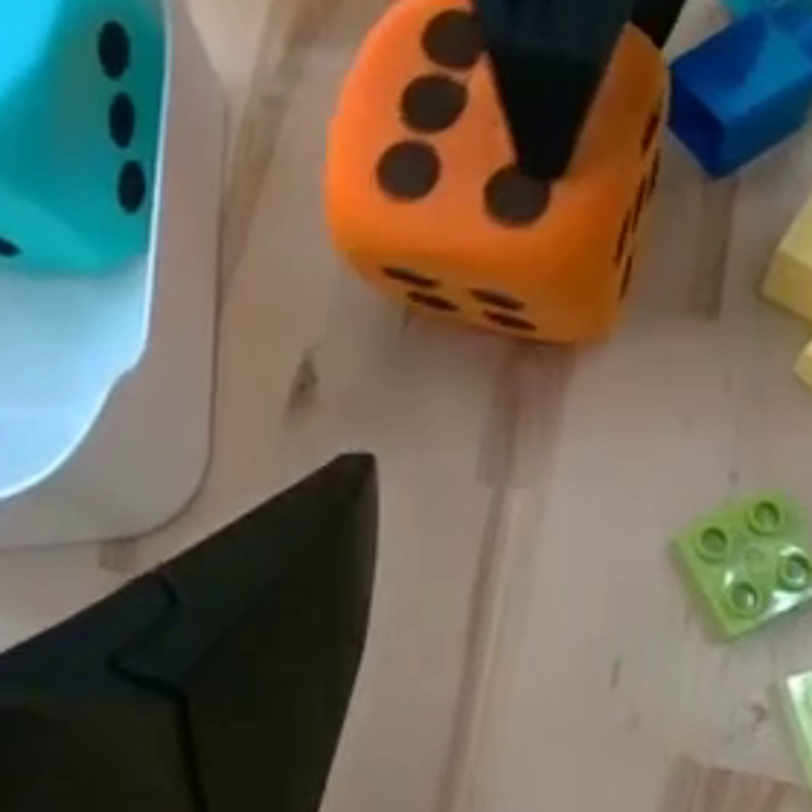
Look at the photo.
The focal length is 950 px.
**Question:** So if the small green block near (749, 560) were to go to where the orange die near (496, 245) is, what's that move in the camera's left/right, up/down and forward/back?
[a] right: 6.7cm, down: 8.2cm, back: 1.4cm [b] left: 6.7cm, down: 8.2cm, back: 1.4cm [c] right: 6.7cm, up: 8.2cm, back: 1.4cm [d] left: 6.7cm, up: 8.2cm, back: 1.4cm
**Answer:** [d]

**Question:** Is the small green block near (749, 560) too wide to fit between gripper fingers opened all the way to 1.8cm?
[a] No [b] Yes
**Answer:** [b]

